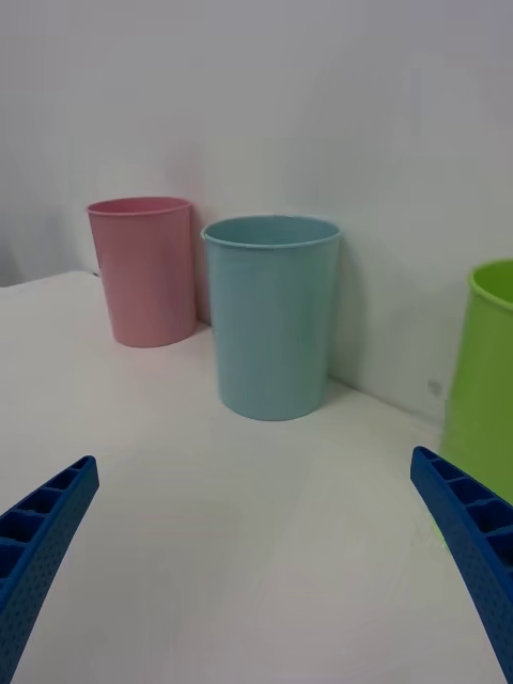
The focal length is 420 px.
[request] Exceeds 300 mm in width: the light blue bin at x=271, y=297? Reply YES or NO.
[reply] NO.
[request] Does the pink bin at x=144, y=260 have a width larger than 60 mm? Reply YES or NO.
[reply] YES.
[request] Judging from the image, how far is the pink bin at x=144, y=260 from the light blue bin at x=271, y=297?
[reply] 281 mm.
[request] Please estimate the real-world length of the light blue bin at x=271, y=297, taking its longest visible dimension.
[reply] 265 mm.
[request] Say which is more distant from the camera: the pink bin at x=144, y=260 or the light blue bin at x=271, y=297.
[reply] The pink bin.
